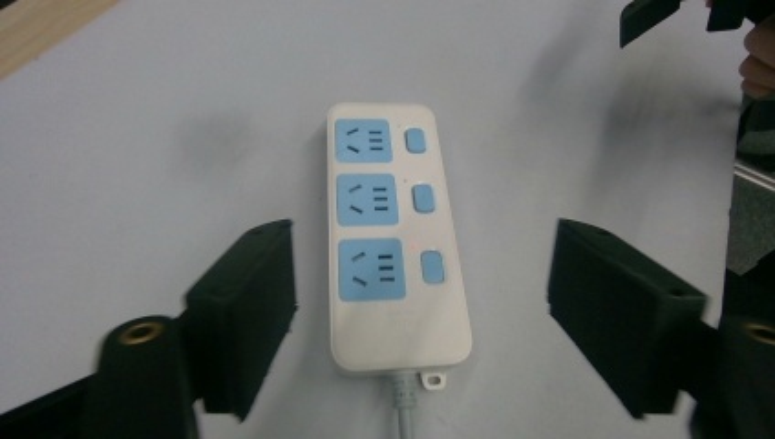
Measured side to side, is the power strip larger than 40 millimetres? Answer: Yep
